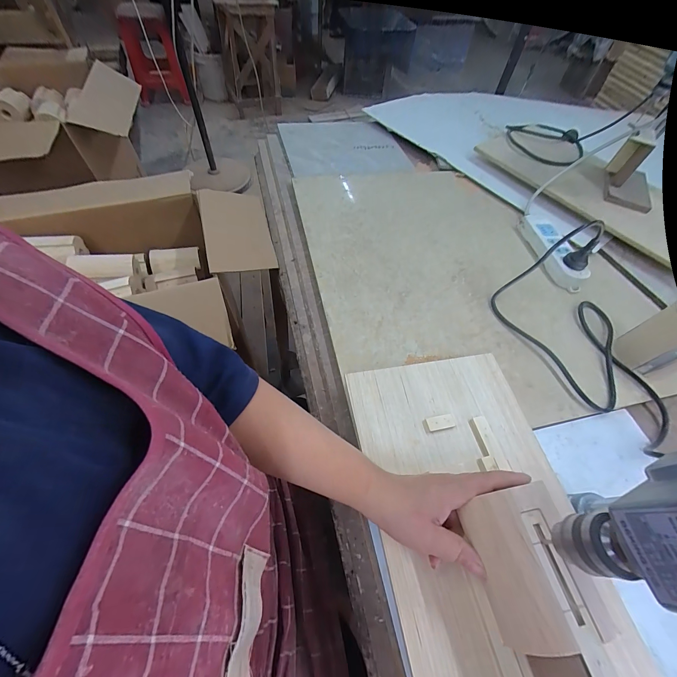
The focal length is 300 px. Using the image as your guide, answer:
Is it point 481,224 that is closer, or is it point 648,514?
point 648,514

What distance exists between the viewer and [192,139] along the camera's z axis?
1.971m

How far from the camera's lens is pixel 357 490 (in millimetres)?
271

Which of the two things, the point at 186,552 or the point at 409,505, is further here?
the point at 409,505

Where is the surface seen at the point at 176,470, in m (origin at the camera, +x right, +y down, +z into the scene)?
(-0.084, 0.069, 0.158)

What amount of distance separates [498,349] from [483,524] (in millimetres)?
276

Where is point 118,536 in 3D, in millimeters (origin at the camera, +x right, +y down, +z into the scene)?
(-98, 88, 135)

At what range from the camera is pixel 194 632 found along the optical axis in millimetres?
151

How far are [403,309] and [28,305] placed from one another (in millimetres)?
421

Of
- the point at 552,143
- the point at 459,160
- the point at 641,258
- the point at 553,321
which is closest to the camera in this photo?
the point at 553,321

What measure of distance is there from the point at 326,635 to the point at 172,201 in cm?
77.6

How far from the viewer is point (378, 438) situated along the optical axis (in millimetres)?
342

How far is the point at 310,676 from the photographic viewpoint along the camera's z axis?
337 millimetres

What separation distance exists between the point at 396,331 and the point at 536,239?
0.353 m

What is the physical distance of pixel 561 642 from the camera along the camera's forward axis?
20.2cm

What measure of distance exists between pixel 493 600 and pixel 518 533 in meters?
0.055

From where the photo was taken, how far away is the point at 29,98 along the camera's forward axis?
98.3 centimetres

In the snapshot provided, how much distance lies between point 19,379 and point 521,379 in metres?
0.504

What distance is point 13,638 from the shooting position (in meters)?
0.100

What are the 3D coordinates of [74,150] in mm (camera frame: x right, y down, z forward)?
(-690, -490, 793)

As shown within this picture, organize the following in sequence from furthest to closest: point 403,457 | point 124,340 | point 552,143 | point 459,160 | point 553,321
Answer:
1. point 459,160
2. point 552,143
3. point 553,321
4. point 403,457
5. point 124,340

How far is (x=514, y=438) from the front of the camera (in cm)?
36.4
